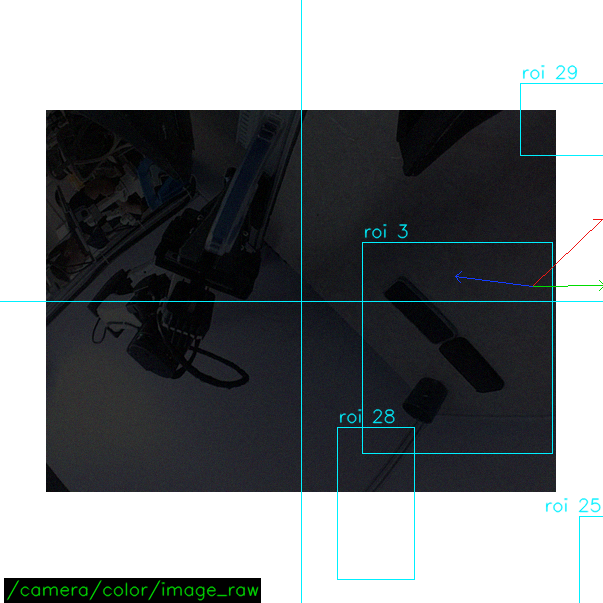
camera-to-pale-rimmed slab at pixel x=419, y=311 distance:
480 millimeters.
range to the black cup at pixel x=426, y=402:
567 millimeters.
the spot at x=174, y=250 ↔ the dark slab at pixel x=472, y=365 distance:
525 millimeters.
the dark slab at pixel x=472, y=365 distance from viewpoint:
461 millimeters.
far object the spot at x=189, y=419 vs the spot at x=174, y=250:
The spot at x=189, y=419.
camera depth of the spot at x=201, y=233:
220 millimeters.
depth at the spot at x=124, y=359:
629 millimeters.
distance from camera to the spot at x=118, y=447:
554 millimeters.
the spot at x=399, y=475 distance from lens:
666 millimeters.
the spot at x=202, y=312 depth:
198 millimeters.
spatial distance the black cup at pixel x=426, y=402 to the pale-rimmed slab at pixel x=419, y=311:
239 millimeters.
